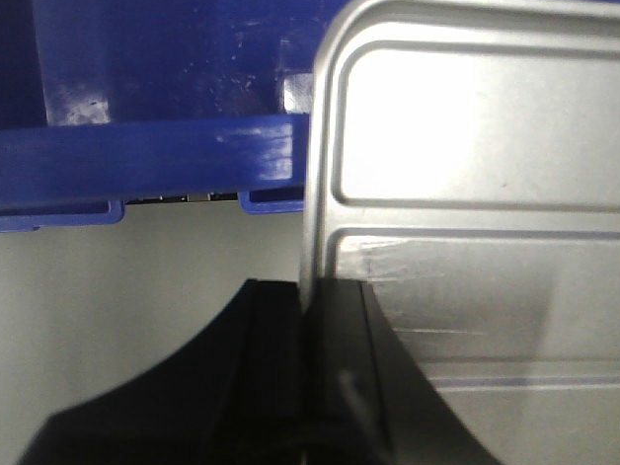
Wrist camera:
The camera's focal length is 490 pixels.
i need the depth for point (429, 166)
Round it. 0.12 m
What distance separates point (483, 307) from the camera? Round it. 0.13 m
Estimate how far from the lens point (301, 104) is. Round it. 0.28 m
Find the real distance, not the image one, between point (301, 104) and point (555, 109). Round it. 0.18 m
